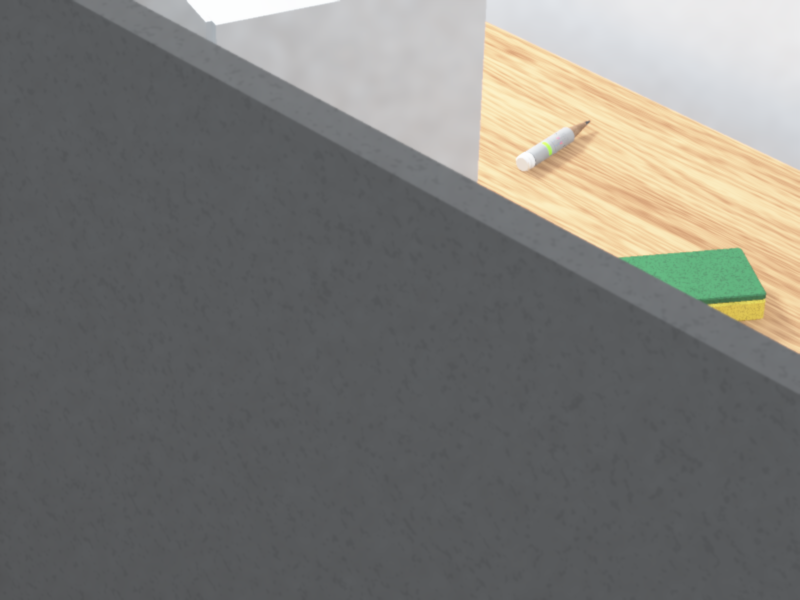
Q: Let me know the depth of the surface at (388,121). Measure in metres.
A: 1.48
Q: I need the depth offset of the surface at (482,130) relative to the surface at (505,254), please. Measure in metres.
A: 1.24
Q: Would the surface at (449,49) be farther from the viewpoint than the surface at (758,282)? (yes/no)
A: no
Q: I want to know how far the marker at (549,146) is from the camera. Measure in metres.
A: 2.13
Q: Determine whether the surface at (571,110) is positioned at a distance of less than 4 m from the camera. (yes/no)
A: yes
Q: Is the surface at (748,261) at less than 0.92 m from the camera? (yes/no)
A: no
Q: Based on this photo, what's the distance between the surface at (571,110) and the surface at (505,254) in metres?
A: 1.29
